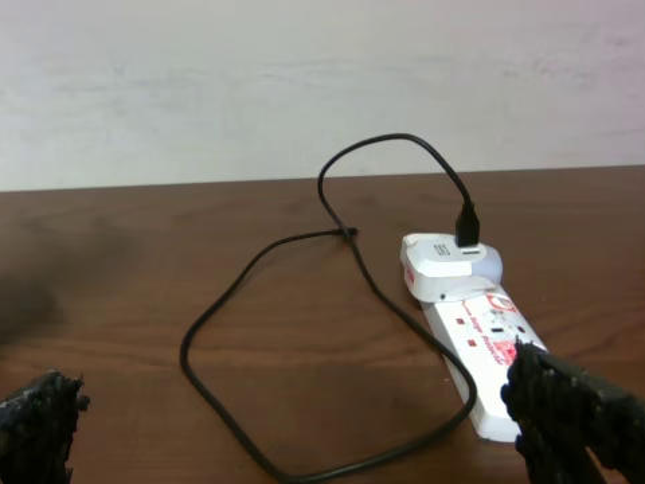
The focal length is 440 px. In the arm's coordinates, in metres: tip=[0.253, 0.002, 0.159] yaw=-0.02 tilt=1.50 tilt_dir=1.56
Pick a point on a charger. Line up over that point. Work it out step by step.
Charger: at (348, 234)
Spot straight below the gripper: below the image
Gap right in the image ≈ 0.071 m
Gap up in the image ≈ 0.352 m
Image right, in the arm's axes = (cos(yaw), sin(yaw)) = (cos(-0.02), sin(-0.02)) = (1.000, -0.020)
Image up, in the arm's axes = (-sin(yaw), cos(yaw)) = (0.020, 1.000)
Move = gap right · image right + gap up · image up = 0.071 · (1.000, -0.020) + 0.352 · (0.020, 1.000) = (0.078, 0.351) m
Target = tip + move = (0.253, 0.002) + (0.078, 0.351) = (0.331, 0.353) m
Length of the move = √(0.078² + 0.351²) = 0.360 m
Already lined up (within 0.02 m)? 0.360 ≥ 0.02, so no
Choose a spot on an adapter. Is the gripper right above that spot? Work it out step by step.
Adapter: at (438, 262)
Spot straight below the gripper: below the image
Gap right in the image ≈ 0.118 m
Gap up in the image ≈ 0.213 m
Image right, in the arm's axes = (cos(yaw), sin(yaw)) = (cos(-0.02), sin(-0.02)) = (1.000, -0.020)
Image up, in the arm's axes = (-sin(yaw), cos(yaw)) = (0.020, 1.000)
Move = gap right · image right + gap up · image up = 0.118 · (1.000, -0.020) + 0.213 · (0.020, 1.000) = (0.122, 0.211) m
Target = tip + move = (0.253, 0.002) + (0.122, 0.211) = (0.375, 0.213) m
Length of the move = √(0.122² + 0.211²) = 0.244 m
Lined up (within 0.02 m)? 0.244 ≥ 0.02, so no
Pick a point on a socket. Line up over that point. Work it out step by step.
Socket: at (477, 335)
Spot straight below the gripper: below the image
Gap right in the image ≈ 0.134 m
Gap up in the image ≈ 0.166 m
Image right, in the arm's axes = (cos(yaw), sin(yaw)) = (cos(-0.02), sin(-0.02)) = (1.000, -0.020)
Image up, in the arm's axes = (-sin(yaw), cos(yaw)) = (0.020, 1.000)
Move = gap right · image right + gap up · image up = 0.134 · (1.000, -0.020) + 0.166 · (0.020, 1.000) = (0.137, 0.163) m
Target = tip + move = (0.253, 0.002) + (0.137, 0.163) = (0.390, 0.165) m
Length of the move = √(0.137² + 0.163²) = 0.213 m
Already lined up (within 0.02 m)? 0.213 ≥ 0.02, so no
